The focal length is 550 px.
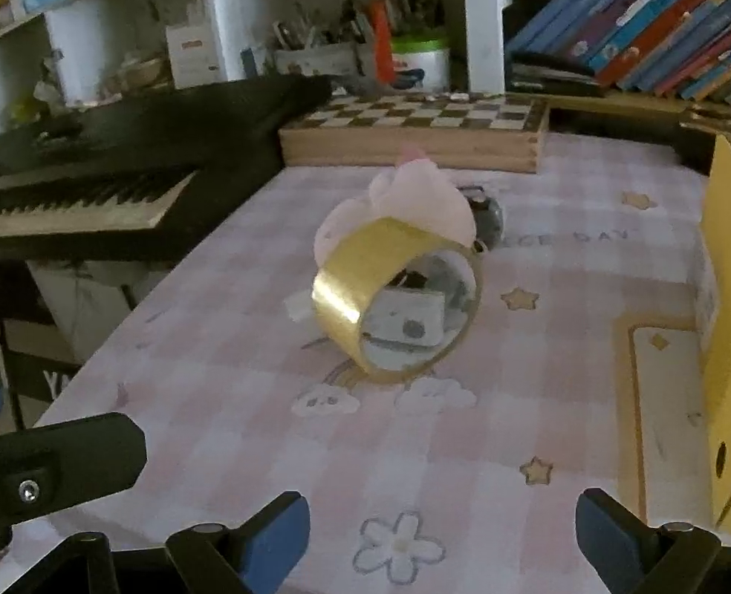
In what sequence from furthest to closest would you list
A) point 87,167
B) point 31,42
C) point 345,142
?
point 31,42 > point 87,167 > point 345,142

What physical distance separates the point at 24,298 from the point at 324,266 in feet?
4.924

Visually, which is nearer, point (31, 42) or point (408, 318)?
point (408, 318)

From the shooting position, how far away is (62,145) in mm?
795

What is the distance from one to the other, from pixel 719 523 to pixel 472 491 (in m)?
0.118

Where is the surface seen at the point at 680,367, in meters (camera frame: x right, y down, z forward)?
(0.183, 0.038, 0.285)

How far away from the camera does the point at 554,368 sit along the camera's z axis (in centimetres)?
30.1

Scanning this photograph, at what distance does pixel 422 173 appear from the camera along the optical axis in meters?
0.353

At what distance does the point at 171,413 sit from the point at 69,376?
0.854 m

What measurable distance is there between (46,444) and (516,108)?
57.3 cm

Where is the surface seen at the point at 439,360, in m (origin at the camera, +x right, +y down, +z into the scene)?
(0.043, 0.037, 0.320)

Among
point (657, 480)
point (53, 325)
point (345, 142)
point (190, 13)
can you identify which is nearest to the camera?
point (657, 480)

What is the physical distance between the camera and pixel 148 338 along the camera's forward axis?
386mm

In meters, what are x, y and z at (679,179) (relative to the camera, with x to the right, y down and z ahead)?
(0.315, -0.131, 0.496)

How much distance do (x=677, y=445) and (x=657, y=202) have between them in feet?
0.970

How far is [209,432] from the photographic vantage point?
0.300 meters

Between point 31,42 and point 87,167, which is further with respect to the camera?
point 31,42

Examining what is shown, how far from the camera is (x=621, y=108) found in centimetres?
60.0

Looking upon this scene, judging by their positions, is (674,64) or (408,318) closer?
(408,318)

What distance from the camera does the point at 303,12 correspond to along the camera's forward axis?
34.52 inches

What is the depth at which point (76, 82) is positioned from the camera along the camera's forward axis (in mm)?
935

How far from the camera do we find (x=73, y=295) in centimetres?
123.1

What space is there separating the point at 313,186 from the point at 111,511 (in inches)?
15.05
